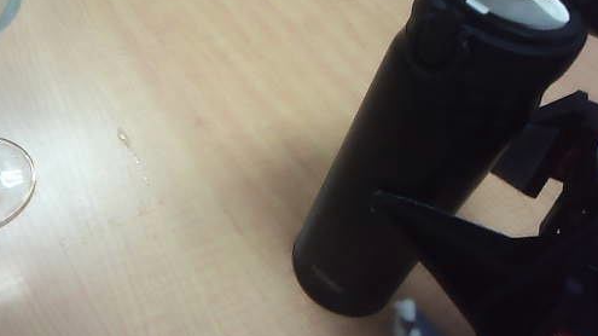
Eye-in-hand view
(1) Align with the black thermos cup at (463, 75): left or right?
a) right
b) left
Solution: a)
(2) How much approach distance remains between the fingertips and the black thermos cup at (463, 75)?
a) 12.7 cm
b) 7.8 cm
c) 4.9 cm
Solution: a)
